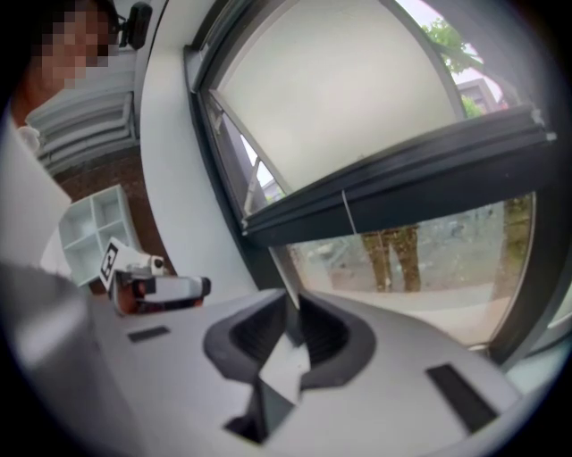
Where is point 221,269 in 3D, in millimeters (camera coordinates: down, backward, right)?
(173, -477, -261)

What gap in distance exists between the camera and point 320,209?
0.272 metres

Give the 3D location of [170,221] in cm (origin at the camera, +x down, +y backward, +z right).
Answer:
(-1.0, -38.1, -41.1)

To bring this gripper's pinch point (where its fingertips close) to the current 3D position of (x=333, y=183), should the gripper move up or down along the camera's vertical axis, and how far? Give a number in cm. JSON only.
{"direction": "up", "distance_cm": 13.0}

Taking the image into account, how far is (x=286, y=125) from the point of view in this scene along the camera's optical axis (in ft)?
1.638

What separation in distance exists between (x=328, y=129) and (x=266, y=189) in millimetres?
390

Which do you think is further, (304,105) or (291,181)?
(291,181)

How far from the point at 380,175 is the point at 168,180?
63.4 cm

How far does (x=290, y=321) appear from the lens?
0.602 meters

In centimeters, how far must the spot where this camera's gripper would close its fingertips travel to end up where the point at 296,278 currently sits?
62.4

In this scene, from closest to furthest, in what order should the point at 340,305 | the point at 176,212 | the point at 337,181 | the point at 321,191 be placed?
the point at 340,305
the point at 337,181
the point at 321,191
the point at 176,212

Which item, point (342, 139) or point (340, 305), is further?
point (342, 139)

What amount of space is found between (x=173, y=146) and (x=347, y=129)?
0.690m

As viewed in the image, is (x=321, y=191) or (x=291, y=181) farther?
(x=291, y=181)

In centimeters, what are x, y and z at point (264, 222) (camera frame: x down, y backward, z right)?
(-0.7, -41.9, -7.7)

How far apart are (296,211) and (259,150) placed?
0.482 metres

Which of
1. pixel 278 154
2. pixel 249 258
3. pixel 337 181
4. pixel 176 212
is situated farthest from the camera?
pixel 278 154

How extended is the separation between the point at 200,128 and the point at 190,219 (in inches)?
16.43

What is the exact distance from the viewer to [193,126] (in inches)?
18.71

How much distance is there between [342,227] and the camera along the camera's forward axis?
0.862 ft

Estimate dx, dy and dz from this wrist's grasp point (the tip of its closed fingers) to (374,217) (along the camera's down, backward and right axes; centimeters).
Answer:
(-6.6, -10.7, 15.9)

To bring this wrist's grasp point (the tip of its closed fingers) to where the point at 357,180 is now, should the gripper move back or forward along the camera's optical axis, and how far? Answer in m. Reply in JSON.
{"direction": "forward", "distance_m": 0.100}

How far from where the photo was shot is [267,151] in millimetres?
625

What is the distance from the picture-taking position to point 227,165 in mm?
501

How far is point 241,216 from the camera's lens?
0.503 meters

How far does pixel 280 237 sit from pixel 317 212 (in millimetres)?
162

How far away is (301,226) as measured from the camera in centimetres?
33.0
